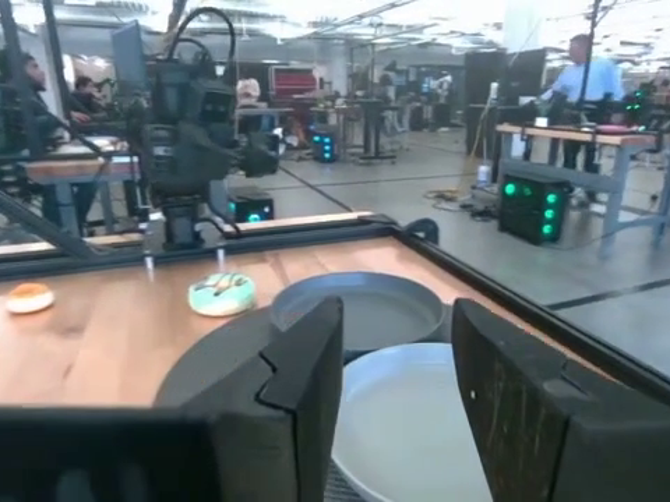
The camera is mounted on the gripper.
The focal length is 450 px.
more distant of point (x=595, y=229) / point (x=450, y=85): Point (x=450, y=85).
point (x=94, y=399) camera distance: 40 cm.
camera depth of point (x=437, y=50): 473 cm.
camera proximity point (x=334, y=161) vs point (x=508, y=297): Point (x=508, y=297).
lens-to-point (x=69, y=23) distance: 319 cm.
point (x=508, y=297) to point (x=94, y=399) dist: 45 cm.
